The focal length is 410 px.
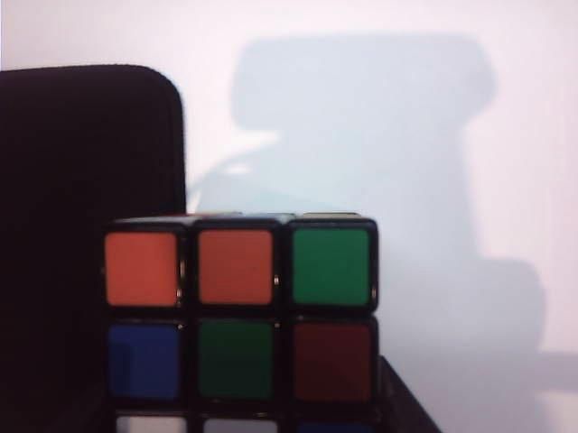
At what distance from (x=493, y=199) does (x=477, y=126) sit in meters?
0.024

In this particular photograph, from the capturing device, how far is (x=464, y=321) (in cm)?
13.7

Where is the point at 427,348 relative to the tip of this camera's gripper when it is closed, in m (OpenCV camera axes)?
(0.054, 0.008, 0.043)

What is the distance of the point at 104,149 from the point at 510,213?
0.453 feet

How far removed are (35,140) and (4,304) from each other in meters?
0.061

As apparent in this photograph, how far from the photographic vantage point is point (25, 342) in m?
0.150

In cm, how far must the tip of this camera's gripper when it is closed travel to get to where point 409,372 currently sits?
6.8

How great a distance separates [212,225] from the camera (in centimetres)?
8.5

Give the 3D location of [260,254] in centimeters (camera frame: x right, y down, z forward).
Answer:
(-0.7, 0.8, 8.4)

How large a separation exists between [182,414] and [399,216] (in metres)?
0.088

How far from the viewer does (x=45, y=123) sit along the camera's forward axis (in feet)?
0.474

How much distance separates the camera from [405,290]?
0.455 ft

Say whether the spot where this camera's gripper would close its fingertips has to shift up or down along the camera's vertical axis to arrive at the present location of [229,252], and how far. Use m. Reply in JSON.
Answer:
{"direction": "up", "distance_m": 0.030}

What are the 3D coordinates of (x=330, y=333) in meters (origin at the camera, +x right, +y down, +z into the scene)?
(0.007, 0.024, 0.084)

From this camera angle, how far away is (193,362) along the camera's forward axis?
0.085m

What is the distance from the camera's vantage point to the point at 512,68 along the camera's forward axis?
0.131 metres

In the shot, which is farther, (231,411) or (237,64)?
(237,64)

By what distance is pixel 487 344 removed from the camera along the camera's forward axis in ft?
0.450

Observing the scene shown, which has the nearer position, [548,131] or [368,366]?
[368,366]

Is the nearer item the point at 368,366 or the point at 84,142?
the point at 368,366

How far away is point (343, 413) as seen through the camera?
0.275 feet

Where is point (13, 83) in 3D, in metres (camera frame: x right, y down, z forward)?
(-0.099, -0.047, 0.145)

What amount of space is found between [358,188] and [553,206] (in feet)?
0.203

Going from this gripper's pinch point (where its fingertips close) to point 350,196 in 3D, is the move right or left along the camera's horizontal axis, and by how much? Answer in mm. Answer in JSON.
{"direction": "right", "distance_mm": 28}

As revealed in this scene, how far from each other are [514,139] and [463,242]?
3.7cm
